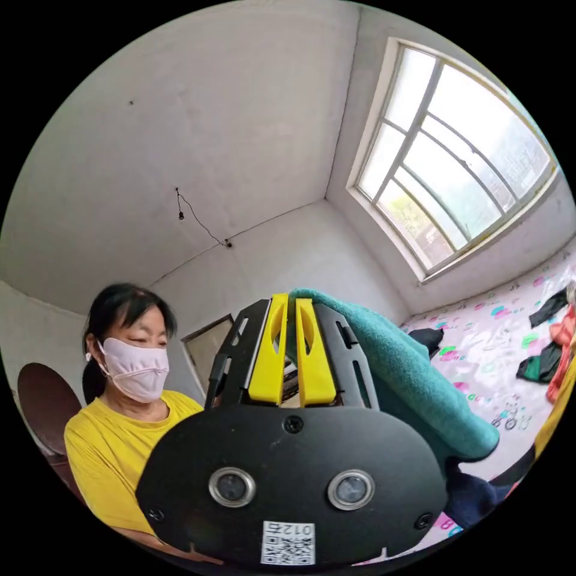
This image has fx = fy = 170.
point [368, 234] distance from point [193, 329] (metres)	3.2
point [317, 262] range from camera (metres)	2.6
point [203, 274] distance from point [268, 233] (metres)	1.3
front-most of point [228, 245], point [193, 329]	point [193, 329]
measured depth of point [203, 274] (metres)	2.6
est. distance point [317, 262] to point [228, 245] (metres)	1.5
